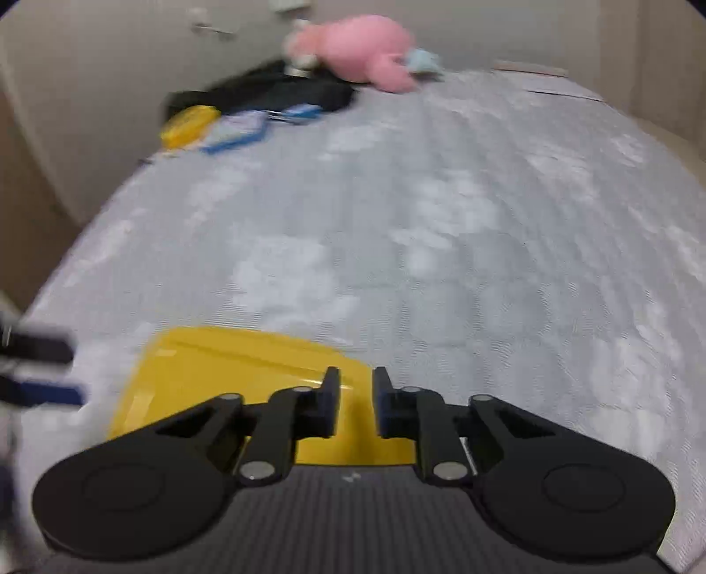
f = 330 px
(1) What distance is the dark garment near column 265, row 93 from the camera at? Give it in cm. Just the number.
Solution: 69.3
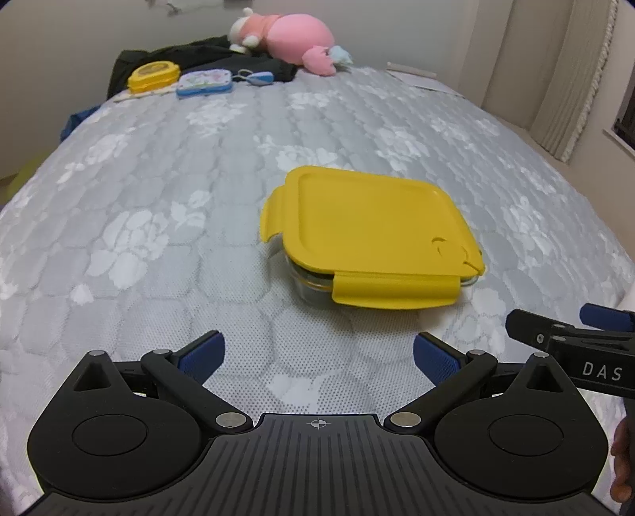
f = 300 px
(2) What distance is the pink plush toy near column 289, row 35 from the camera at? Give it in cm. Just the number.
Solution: 80.3
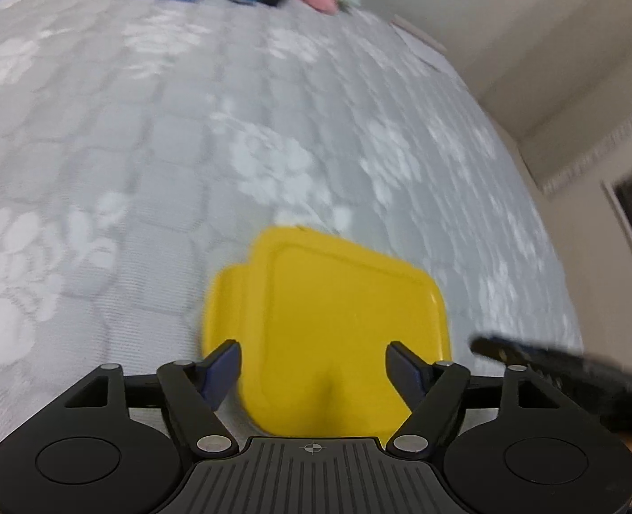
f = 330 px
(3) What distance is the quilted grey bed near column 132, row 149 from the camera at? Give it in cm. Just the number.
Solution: 27.1
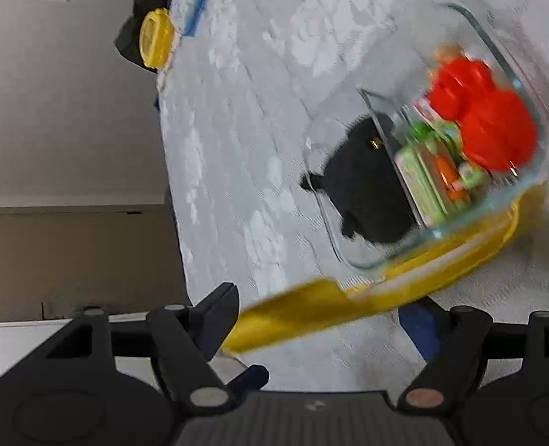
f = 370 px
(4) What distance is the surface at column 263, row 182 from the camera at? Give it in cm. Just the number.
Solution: 46.9
